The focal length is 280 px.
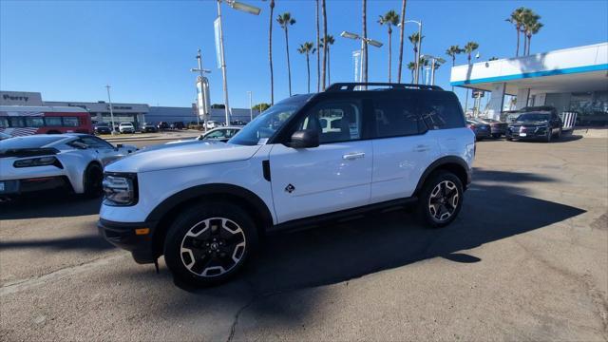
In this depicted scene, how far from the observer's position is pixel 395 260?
3166mm

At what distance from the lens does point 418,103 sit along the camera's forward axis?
149 inches

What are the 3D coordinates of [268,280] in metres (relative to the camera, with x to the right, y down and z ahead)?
(-0.36, 1.10, 2.84)

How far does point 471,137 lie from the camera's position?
419cm

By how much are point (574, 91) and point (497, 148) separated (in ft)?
97.4

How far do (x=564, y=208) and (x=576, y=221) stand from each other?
2.34 ft

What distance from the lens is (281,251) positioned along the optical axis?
11.5 ft

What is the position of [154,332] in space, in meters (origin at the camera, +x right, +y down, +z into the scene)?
(-1.15, 1.24, 2.18)

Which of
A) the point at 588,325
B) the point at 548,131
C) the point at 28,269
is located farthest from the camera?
the point at 548,131

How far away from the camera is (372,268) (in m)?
3.01

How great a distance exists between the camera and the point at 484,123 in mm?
18125

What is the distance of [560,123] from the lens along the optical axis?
17297mm

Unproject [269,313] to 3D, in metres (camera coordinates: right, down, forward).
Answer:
(-0.29, 1.19, 2.37)

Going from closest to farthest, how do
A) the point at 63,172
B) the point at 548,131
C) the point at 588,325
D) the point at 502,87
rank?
the point at 588,325 → the point at 63,172 → the point at 548,131 → the point at 502,87

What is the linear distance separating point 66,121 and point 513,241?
32.7 metres

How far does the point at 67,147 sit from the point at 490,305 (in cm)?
722

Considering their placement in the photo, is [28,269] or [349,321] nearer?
[349,321]

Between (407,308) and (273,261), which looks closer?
(407,308)

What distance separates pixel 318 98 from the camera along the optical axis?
315 cm

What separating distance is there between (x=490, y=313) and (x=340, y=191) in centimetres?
169

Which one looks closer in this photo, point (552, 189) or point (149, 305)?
point (149, 305)

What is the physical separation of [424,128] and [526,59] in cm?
2668

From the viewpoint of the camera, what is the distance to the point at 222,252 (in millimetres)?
2754
